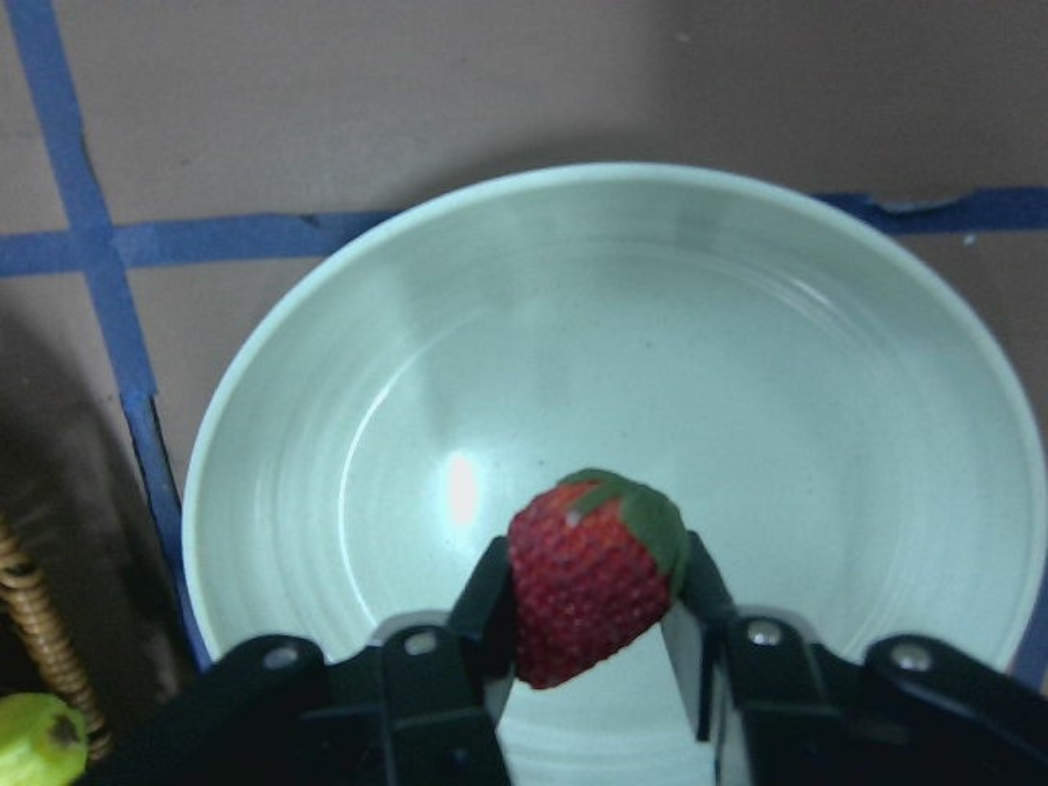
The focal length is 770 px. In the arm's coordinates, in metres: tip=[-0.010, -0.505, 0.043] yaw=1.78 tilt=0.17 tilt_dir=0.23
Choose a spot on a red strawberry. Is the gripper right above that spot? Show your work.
Red strawberry: at (590, 575)
Going straight down, the gripper lands at: (592, 575)
Offset right in the picture ≈ -0.002 m
Offset up in the picture ≈ 0.017 m
Picture right, in the arm's axes = (cos(yaw), sin(yaw)) = (cos(1.78), sin(1.78)) = (-0.208, 0.978)
Picture up, in the arm's axes = (-sin(yaw), cos(yaw)) = (-0.978, -0.208)
Move = offset right × picture right + offset up × picture up = -0.002 × (-0.208, 0.978) + 0.017 × (-0.978, -0.208) = (-0.016, -0.005) m
New position = tip + move = (-0.010, -0.505) + (-0.016, -0.005) = (-0.026, -0.510) m
Distance to move = √((-0.016)² + (-0.005)²) = 0.017 m
Lined up (within 0.02 m)? 0.017 < 0.02, so yes
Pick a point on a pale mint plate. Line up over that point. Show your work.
Pale mint plate: at (328, 328)
Going straight down, the gripper lands at: (592, 575)
Offset right in the picture ≈ -0.057 m
Offset up in the picture ≈ 0.047 m
Picture right, in the arm's axes = (cos(yaw), sin(yaw)) = (cos(1.78), sin(1.78)) = (-0.208, 0.978)
Picture up, in the arm's axes = (-sin(yaw), cos(yaw)) = (-0.978, -0.208)
Move = offset right × picture right + offset up × picture up = -0.057 × (-0.208, 0.978) + 0.047 × (-0.978, -0.208) = (-0.034, -0.066) m
New position = tip + move = (-0.010, -0.505) + (-0.034, -0.066) = (-0.044, -0.571) m
Distance to move = √((-0.034)² + (-0.066)²) = 0.074 m
Already lined up (within 0.02 m)? 0.074 ≥ 0.02, so no
